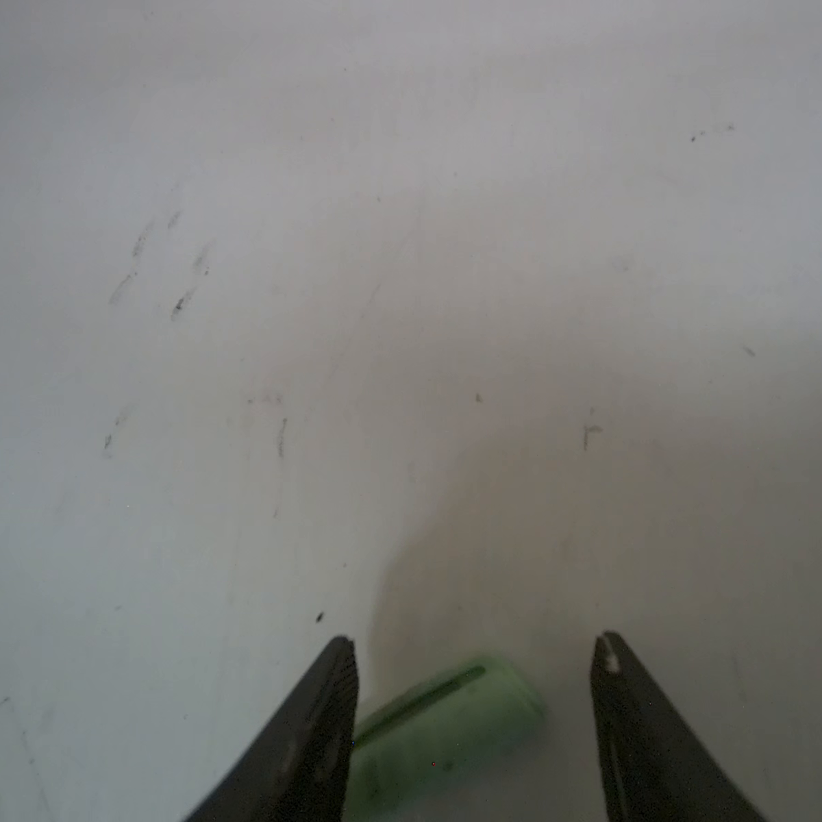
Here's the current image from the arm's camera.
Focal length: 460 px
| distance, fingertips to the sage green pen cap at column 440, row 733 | 1.5 centimeters |
